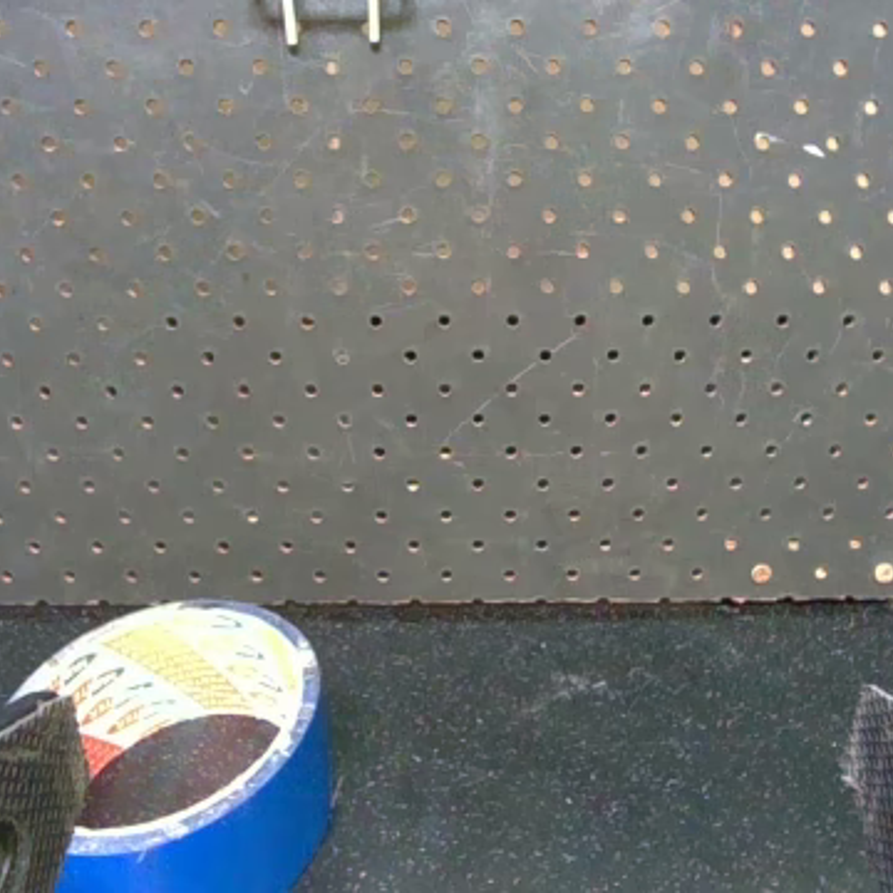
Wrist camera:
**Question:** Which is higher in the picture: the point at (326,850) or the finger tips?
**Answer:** the finger tips

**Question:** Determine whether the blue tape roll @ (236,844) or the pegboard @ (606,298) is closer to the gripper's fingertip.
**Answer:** the blue tape roll

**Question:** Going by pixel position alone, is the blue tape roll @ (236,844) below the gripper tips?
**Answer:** yes

